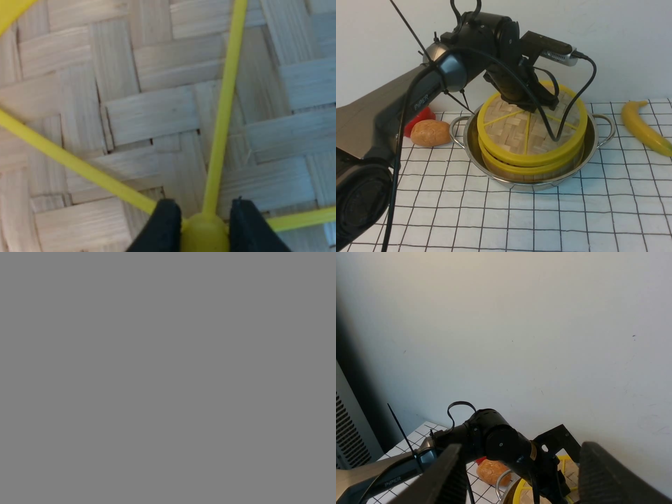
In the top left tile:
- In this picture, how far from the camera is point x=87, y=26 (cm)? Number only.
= 13.5
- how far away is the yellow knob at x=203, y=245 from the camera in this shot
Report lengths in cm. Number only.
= 10.8
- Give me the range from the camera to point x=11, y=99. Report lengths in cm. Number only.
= 13.4
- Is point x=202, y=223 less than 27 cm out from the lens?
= yes
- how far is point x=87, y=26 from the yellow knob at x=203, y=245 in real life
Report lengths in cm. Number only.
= 7.6
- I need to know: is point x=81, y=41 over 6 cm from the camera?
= yes
